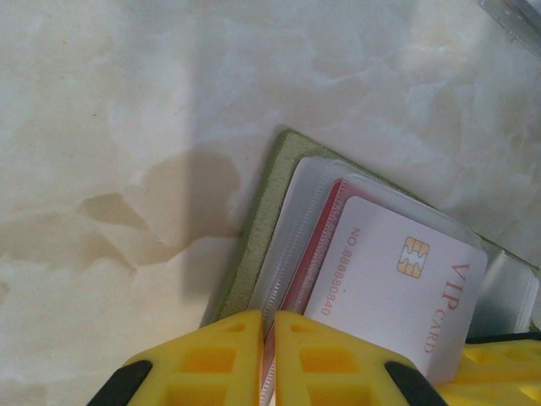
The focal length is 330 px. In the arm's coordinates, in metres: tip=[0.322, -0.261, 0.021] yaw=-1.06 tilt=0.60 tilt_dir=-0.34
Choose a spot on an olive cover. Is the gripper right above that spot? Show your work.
Olive cover: pixel (258, 237)
Going straight down, the gripper lands at: (256, 317)
Gap right in the picture ≈ -0.001 m
Gap up in the picture ≈ 0.025 m
Picture right, in the arm's axes = (cos(yaw), sin(yaw)) = (cos(-1.06), sin(-1.06)) = (0.489, -0.872)
Picture up, in the arm's axes = (-sin(yaw), cos(yaw)) = (0.872, 0.489)
Move = gap right × picture right + gap up × picture up = -0.001 × (0.489, -0.872) + 0.025 × (0.872, 0.489) = (0.021, 0.013) m
Goal = tip + move = (0.322, -0.261) + (0.021, 0.013) = (0.343, -0.248) m
Length of the move = √(0.021² + 0.013²) = 0.025 m
Lined up (within 0.02 m)? 0.025 ≥ 0.02, so no
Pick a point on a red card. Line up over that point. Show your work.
Red card: pixel (319, 241)
Going straight down, the gripper lands at: (256, 317)
Gap right in the picture ≈ 0.015 m
Gap up in the picture ≈ 0.023 m
Picture right, in the arm's axes = (cos(yaw), sin(yaw)) = (cos(-1.06), sin(-1.06)) = (0.489, -0.872)
Picture up, in the arm's axes = (-sin(yaw), cos(yaw)) = (0.872, 0.489)
Move = gap right × picture right + gap up × picture up = 0.015 × (0.489, -0.872) + 0.023 × (0.872, 0.489) = (0.027, -0.002) m
Goal = tip + move = (0.322, -0.261) + (0.027, -0.002) = (0.349, -0.263) m
Length of the move = √(0.027² + (-0.002)²) = 0.027 m
Lined up before moving (within 0.02 m)? 0.027 ≥ 0.02, so no
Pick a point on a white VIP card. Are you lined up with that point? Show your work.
White VIP card: pixel (397, 283)
Going straight down, the gripper lands at: (256, 317)
Gap right in the picture ≈ 0.040 m
Gap up in the picture ≈ 0.010 m
Picture right, in the arm's axes = (cos(yaw), sin(yaw)) = (cos(-1.06), sin(-1.06)) = (0.489, -0.872)
Picture up, in the arm's axes = (-sin(yaw), cos(yaw)) = (0.872, 0.489)
Move = gap right × picture right + gap up × picture up = 0.040 × (0.489, -0.872) + 0.010 × (0.872, 0.489) = (0.028, -0.030) m
Goal = tip + move = (0.322, -0.261) + (0.028, -0.030) = (0.350, -0.291) m
Length of the move = √(0.028² + (-0.030)²) = 0.041 m
Lined up (within 0.02 m)? 0.041 ≥ 0.02, so no
